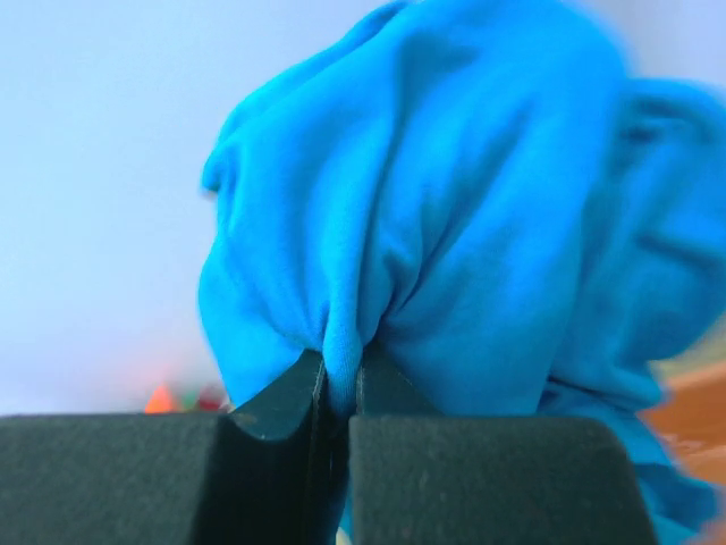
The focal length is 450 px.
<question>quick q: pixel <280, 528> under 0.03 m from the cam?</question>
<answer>nope</answer>
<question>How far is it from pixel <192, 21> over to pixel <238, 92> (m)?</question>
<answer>0.078 m</answer>
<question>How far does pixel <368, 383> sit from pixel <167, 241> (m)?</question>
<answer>0.607 m</answer>
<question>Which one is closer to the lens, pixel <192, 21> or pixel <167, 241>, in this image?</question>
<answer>pixel <192, 21></answer>
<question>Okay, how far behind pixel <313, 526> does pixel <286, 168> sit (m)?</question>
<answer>0.045 m</answer>
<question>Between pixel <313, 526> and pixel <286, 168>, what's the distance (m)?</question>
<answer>0.086 m</answer>
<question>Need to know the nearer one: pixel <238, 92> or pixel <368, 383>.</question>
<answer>pixel <368, 383></answer>
